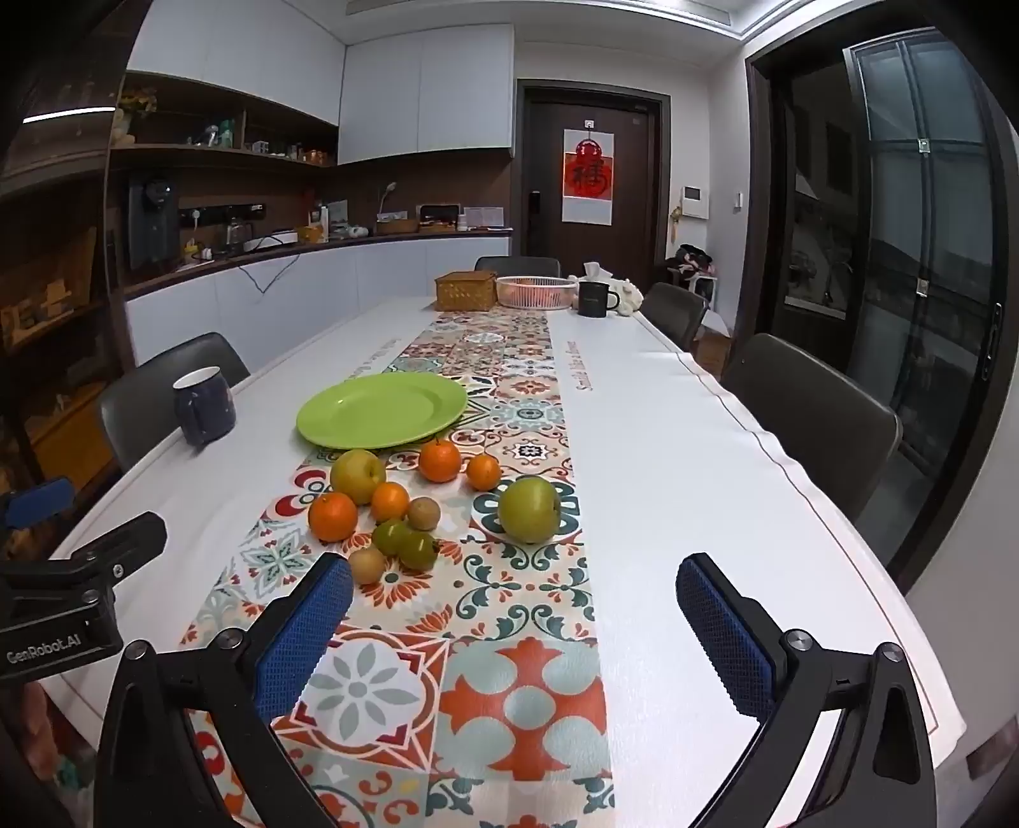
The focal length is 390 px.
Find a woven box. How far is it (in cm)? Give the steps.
Position in the image: (465, 288)
Edge pixels: (436, 290), (495, 290)
Apparent span = 495 - 436 = 59 px
Actual span ≈ 17.1 cm
Depth = focal length · actual span / apparent span = 390 · 17.1 / 59 = 113.0 cm
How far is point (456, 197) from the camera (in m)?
2.065
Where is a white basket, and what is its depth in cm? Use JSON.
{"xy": [514, 292], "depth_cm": 111.6}
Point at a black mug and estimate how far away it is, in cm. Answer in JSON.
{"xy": [203, 404], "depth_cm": 39.4}
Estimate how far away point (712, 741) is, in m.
0.150
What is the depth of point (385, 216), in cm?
207.5
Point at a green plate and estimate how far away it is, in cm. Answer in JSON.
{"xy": [398, 406], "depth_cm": 50.0}
